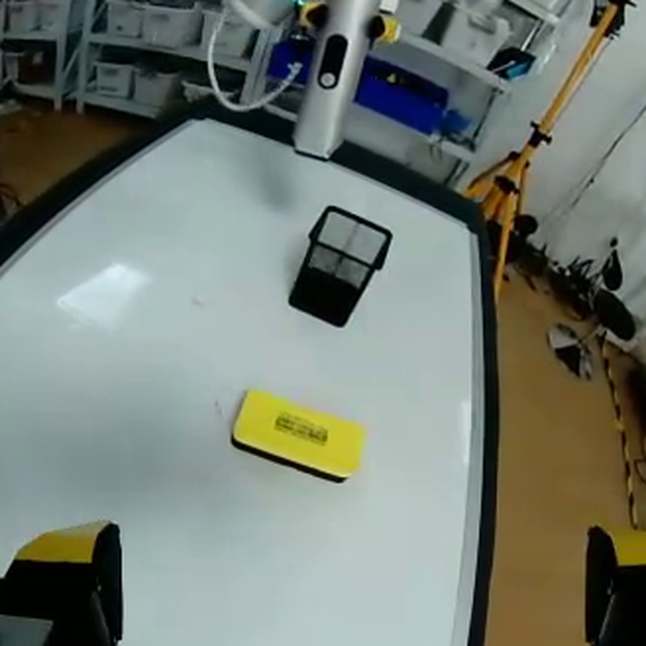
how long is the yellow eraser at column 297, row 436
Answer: 110 millimeters
